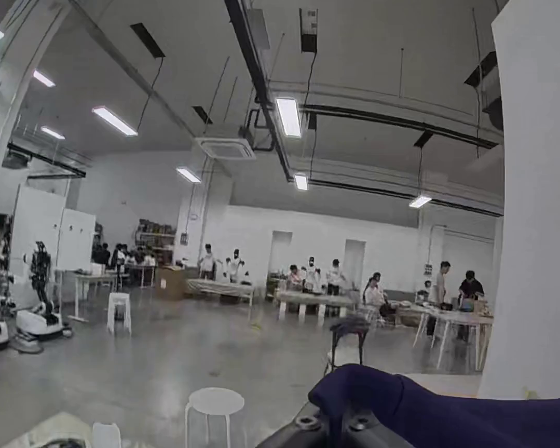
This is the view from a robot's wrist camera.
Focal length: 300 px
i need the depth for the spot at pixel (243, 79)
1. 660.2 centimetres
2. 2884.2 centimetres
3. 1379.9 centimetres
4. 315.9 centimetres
1

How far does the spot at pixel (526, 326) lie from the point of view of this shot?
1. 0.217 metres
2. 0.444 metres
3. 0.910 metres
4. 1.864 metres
3

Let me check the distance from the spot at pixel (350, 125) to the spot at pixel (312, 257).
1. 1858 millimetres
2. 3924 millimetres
2

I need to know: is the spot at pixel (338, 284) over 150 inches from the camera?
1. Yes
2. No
1

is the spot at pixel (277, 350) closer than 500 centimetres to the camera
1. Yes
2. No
1

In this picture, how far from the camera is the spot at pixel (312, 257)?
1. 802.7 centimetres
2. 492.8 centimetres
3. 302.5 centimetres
1

